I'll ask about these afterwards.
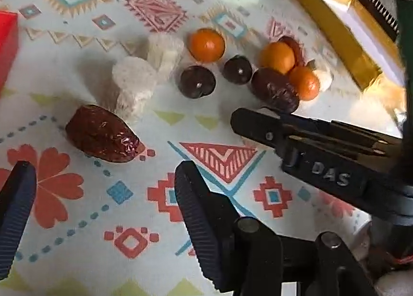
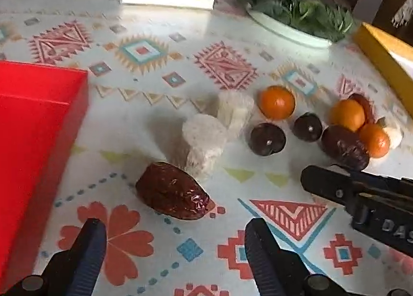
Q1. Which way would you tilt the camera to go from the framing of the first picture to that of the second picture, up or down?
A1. Up

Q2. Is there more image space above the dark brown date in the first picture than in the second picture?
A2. No

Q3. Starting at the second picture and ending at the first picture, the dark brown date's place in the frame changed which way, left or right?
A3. Left

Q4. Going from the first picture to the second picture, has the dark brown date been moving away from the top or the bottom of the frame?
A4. The top

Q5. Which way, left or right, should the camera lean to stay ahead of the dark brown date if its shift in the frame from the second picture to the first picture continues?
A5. Left

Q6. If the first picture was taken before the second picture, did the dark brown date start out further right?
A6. No

